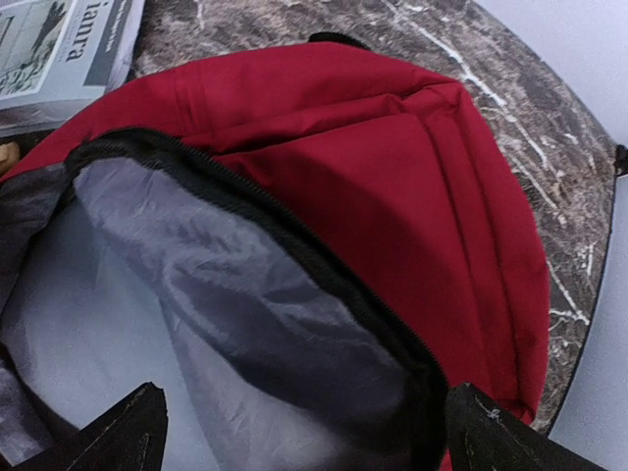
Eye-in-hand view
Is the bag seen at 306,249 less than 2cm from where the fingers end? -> nope
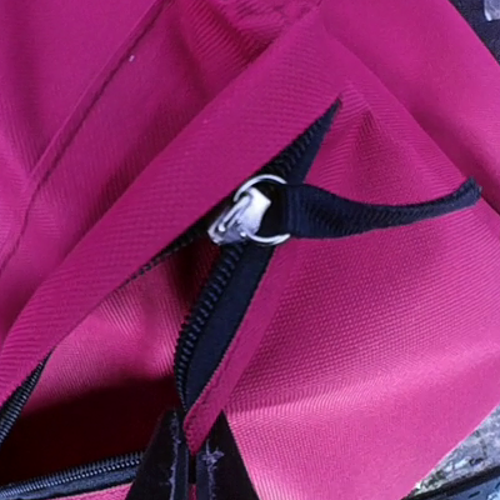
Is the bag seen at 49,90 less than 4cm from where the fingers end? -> nope
